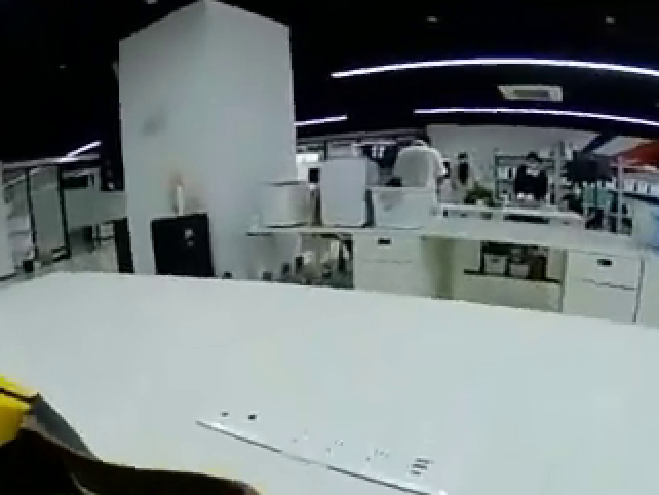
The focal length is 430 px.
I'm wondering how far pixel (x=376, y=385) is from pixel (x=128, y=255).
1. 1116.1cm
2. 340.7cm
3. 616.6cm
2.
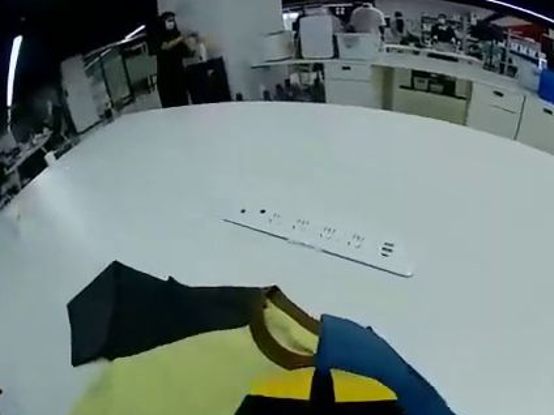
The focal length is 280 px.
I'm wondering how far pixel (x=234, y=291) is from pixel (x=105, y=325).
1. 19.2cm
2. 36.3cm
1.
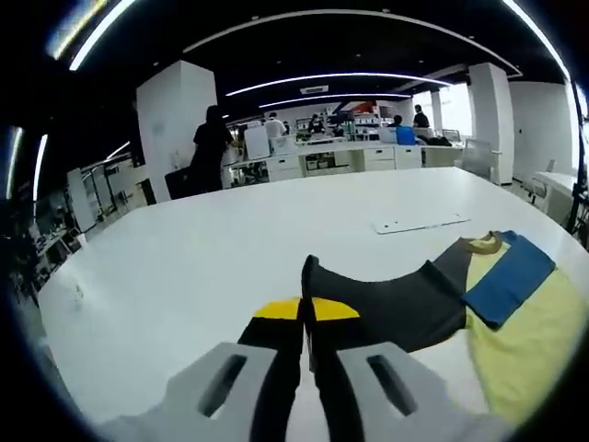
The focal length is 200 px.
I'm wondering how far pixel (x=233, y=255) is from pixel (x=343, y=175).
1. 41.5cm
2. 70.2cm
2.
